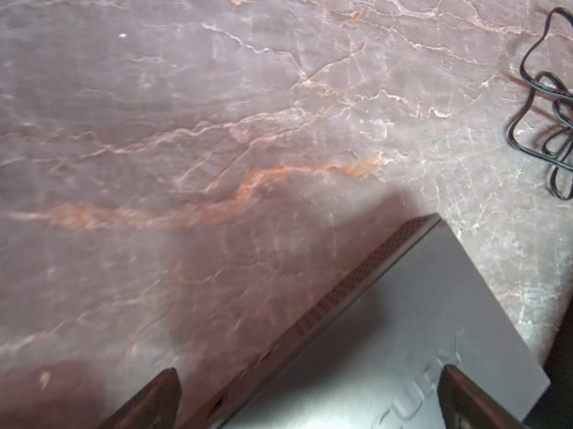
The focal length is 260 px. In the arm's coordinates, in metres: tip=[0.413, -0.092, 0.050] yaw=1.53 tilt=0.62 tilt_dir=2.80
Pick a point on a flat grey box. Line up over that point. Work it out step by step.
Flat grey box: pixel (403, 323)
Spot straight below the gripper: (298, 367)
Error right in the picture ≈ 0.049 m
Error up in the picture ≈ 0.014 m
Picture right, in the arm's axes = (cos(yaw), sin(yaw)) = (cos(1.53), sin(1.53)) = (0.041, 0.999)
Picture up, in the arm's axes = (-sin(yaw), cos(yaw)) = (-0.999, 0.041)
Move = error right × picture right + error up × picture up = 0.049 × (0.041, 0.999) + 0.014 × (-0.999, 0.041) = (-0.012, 0.050) m
Goal = tip + move = (0.413, -0.092) + (-0.012, 0.050) = (0.401, -0.042) m
Distance to move = √((-0.012)² + 0.050²) = 0.051 m
Lined up already (within 0.02 m)? 0.051 ≥ 0.02, so no
